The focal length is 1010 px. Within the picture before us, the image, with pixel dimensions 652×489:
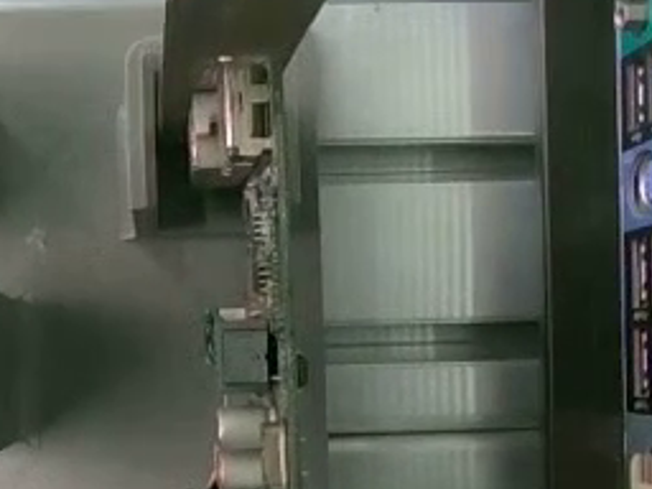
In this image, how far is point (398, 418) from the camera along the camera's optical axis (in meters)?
0.223

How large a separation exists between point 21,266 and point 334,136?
7.4 centimetres

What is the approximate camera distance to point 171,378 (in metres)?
0.211

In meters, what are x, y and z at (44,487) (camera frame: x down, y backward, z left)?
(0.051, -0.204, 0.060)

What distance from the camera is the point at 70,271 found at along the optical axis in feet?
0.690

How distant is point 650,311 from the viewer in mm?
201

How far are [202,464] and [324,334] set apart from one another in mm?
39

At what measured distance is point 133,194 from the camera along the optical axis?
0.174 m

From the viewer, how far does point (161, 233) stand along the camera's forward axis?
212 mm

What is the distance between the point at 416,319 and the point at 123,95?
0.080m

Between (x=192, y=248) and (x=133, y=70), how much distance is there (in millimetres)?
53

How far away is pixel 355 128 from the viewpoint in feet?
0.752

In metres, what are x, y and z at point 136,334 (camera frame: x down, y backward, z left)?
(0.019, -0.211, 0.041)

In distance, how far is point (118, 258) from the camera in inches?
8.36

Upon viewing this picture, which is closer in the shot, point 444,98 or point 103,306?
point 103,306

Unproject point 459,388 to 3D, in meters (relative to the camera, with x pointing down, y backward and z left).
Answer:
(0.032, -0.226, -0.029)

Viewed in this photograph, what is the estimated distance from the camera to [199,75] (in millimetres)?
143

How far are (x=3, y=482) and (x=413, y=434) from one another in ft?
0.296

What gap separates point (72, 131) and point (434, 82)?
8.0 centimetres
